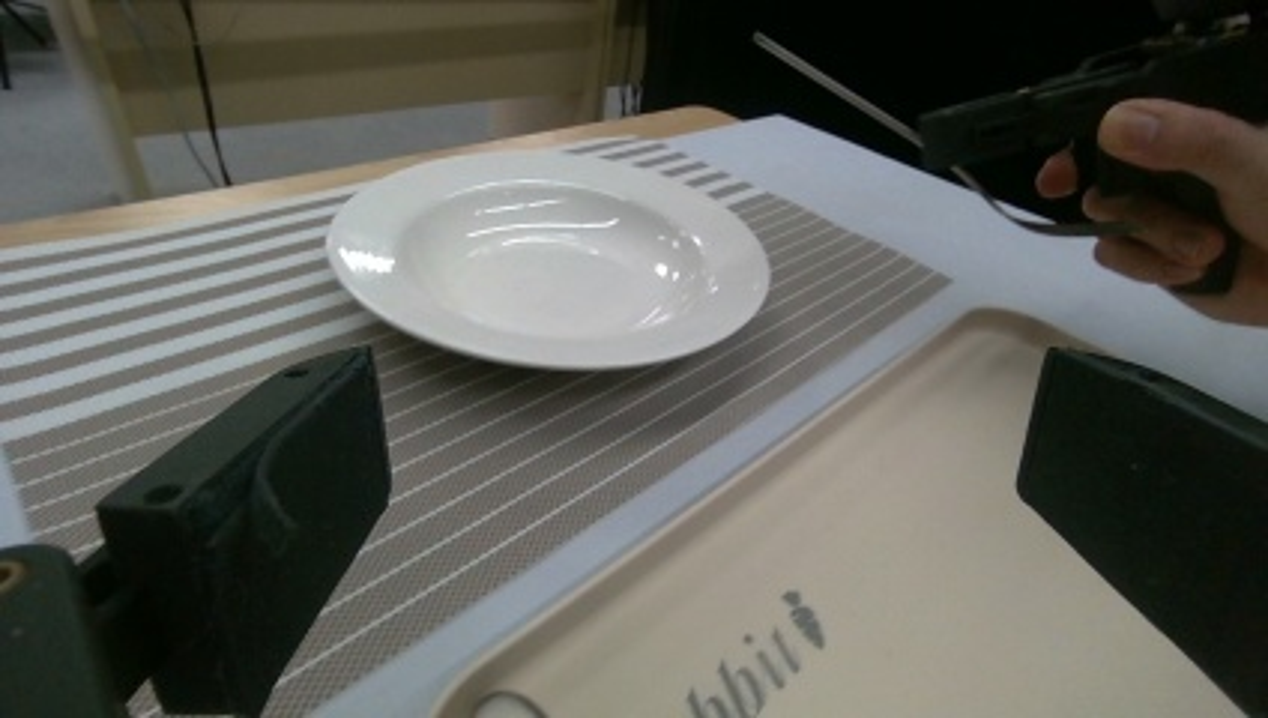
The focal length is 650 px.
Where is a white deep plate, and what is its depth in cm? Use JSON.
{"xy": [542, 258], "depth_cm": 36.2}
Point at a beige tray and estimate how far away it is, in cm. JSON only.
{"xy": [859, 590], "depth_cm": 22.1}
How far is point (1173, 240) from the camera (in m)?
0.278
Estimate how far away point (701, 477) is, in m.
0.257
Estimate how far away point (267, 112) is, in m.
1.367
